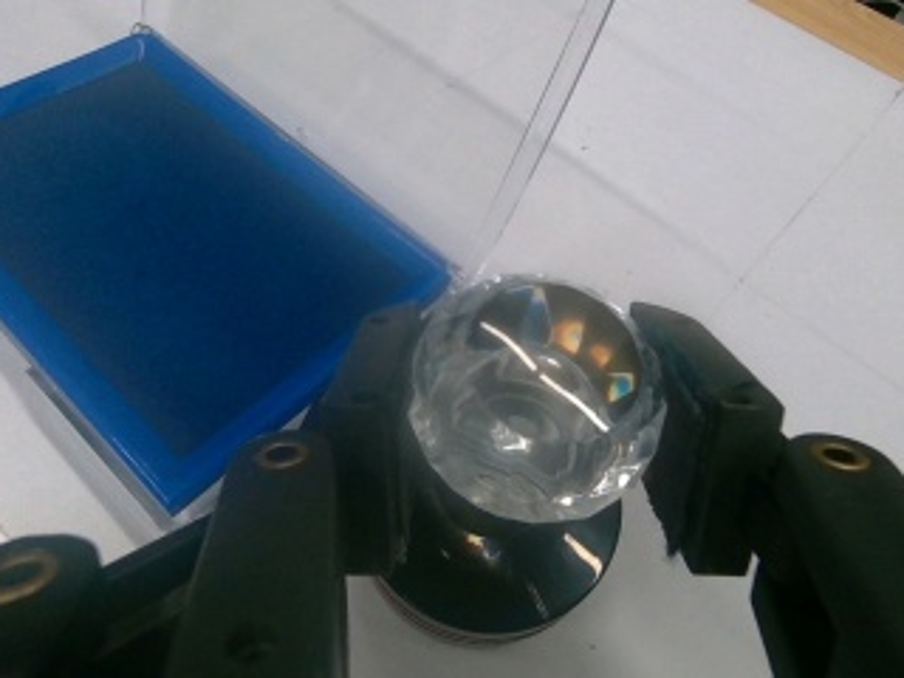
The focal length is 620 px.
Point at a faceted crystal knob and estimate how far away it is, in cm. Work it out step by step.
Pixel: (538, 408)
Opposite edges: (413, 399), (662, 399)
Size in the image = 662 - 413 = 249 px
Physical size ≈ 3.5 cm
Depth = focal length * physical size / size in the image = 620 * 3.5 / 249 = 8.7 cm
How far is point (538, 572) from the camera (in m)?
0.098
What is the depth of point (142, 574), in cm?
6.4
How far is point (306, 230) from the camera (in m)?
0.158
